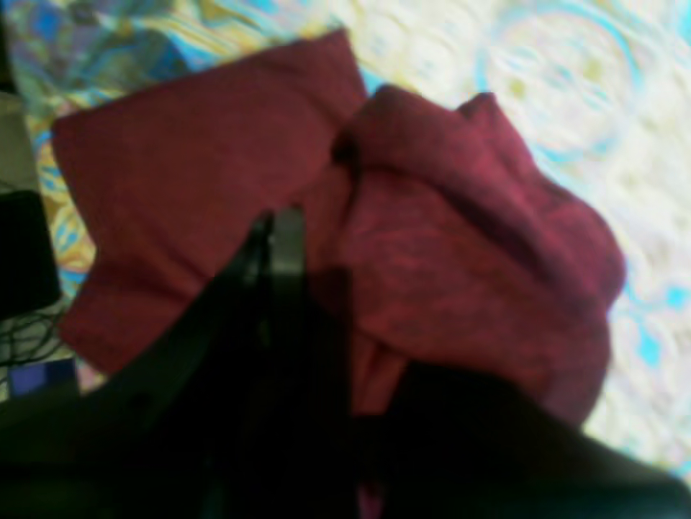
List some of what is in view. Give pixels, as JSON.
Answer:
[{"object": "t-shirt", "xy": [422, 238]}]

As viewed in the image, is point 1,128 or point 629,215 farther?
point 1,128

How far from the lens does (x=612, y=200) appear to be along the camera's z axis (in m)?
0.219

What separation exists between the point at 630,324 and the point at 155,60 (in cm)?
28.7

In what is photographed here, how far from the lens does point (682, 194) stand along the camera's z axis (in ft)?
0.727

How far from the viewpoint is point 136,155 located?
19.1 cm

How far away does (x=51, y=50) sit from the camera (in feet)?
0.671

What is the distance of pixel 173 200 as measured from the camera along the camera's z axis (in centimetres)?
18.9

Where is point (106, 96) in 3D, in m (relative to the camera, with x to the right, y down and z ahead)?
(-0.132, -0.090, 0.205)

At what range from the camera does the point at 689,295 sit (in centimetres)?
21.8

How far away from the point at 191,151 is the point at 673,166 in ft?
0.823

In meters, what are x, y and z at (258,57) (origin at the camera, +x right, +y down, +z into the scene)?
(-0.047, -0.107, 0.206)

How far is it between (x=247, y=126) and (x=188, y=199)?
48mm

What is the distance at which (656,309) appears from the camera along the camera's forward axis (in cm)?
21.6

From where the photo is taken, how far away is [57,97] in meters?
0.203

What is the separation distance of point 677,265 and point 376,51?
0.192 meters

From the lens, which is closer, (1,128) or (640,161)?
(640,161)
